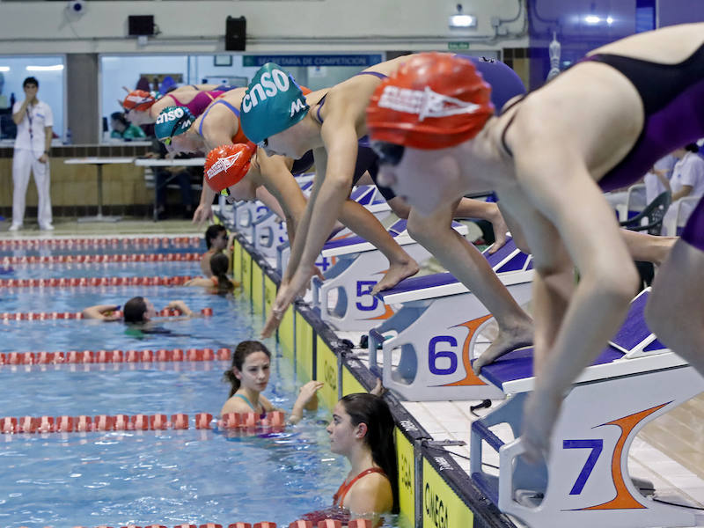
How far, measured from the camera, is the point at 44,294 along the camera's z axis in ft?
62.5

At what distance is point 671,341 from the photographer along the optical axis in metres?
4.01

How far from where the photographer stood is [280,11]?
32.1m

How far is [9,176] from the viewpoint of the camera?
31.8m

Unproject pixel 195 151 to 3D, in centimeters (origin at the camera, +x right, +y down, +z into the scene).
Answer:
(-103, -74, 1415)

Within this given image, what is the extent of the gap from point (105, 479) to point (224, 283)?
9.93m

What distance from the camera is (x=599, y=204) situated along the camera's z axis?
3.24 meters

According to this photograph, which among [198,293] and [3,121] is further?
[3,121]

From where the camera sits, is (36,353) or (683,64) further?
(36,353)

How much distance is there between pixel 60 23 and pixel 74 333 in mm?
16699

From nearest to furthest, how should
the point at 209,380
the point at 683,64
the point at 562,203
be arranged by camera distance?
1. the point at 562,203
2. the point at 683,64
3. the point at 209,380

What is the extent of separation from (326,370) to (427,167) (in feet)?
25.8

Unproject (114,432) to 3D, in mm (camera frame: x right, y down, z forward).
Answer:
(-1166, 829, 10513)

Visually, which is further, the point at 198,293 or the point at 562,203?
the point at 198,293

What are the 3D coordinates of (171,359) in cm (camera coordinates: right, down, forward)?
(-116, 61, 1374)

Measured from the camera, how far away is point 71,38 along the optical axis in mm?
31755

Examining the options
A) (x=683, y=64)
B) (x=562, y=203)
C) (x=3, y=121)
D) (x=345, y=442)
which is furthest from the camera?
(x=3, y=121)

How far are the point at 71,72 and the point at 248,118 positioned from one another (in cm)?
2496

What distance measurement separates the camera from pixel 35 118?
28.2 metres

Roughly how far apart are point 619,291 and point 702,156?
15.1m

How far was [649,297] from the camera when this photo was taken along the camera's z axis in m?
4.02

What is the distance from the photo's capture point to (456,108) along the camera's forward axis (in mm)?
3409

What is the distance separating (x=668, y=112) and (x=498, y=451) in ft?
6.90
